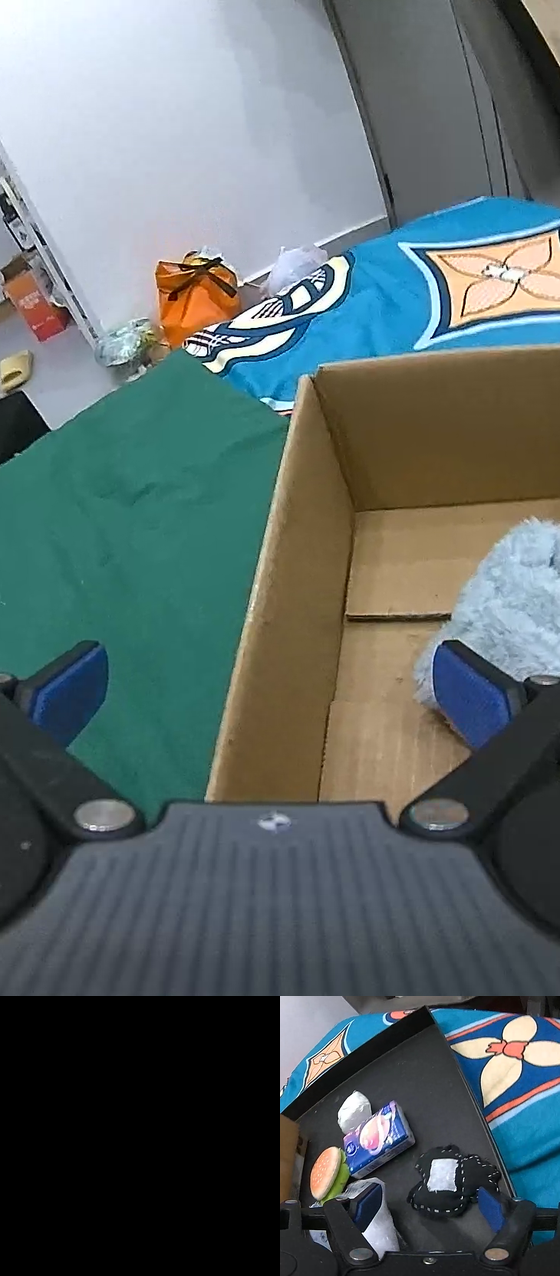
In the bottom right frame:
[request] At what distance from the camera does the purple tissue pack near (378, 1142) appear? (in centimeters) Tell me briefly.
[reply] Estimated at 21.3 centimetres.
[request] If I'm looking through this camera, how far away is the burger plush near (327, 1175)? (in centimeters) Tell me briefly.
[reply] Its depth is about 21.3 centimetres.
[request] Compare the depth of the black stitched cushion near (448, 1182) and the black tray near (408, 1076). Which is farther? Tell me briefly.
[reply] I'd go with the black tray.
[request] Could you estimate how far pixel (429, 1213) is from the camera? (in centimeters) Tell me briefly.
[reply] Depth: 16.6 centimetres.
[request] What's the range from the camera to pixel (377, 1043)? (in centimeters) Tell me briefly.
[reply] The camera is 31.9 centimetres from pixel (377, 1043).
[request] Estimate depth: pixel (514, 1164). (in centimeters) Tell me briefly.
[reply] The depth is 16.1 centimetres.
